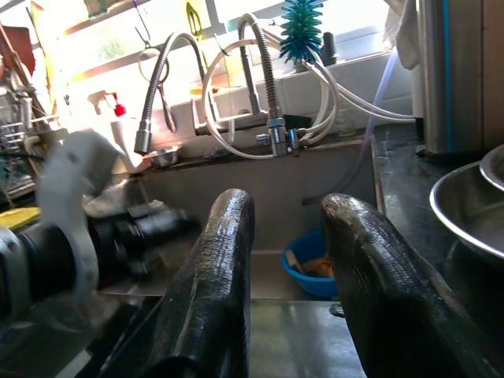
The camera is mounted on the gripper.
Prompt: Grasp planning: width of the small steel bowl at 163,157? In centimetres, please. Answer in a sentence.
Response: The small steel bowl at 163,157 is roughly 4.5 centimetres across.

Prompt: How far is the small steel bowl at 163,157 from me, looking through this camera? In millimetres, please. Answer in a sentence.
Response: The small steel bowl at 163,157 lies at roughly 711 millimetres from the camera.

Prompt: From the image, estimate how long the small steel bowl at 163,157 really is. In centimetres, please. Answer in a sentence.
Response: Based on the photo, the length of the small steel bowl at 163,157 is estimated at 7.3 centimetres.

